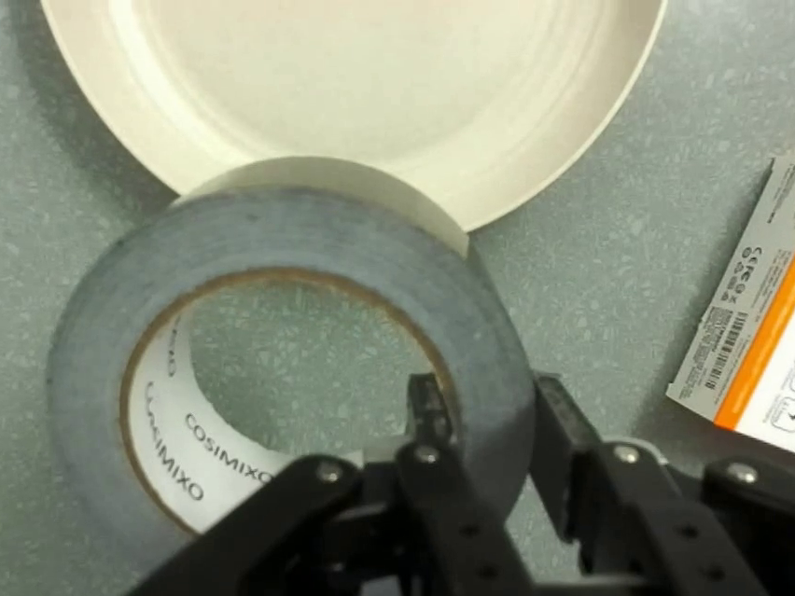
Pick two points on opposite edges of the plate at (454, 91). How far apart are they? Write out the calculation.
Physical span ~ 20.7 cm
Edges: (100, 115), (613, 115)
Apparent span = 613 - 100 = 513 px
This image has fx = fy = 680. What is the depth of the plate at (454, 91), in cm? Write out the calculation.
Depth = focal length * physical span / apparent span = 680 * 20.7 / 513 = 27.4 cm
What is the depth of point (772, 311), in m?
0.30
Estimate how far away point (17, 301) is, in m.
0.32
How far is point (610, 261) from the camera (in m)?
0.33
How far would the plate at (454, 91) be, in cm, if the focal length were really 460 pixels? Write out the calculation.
Depth = focal length * physical span / apparent span = 460 * 20.7 / 513 = 18.6 cm
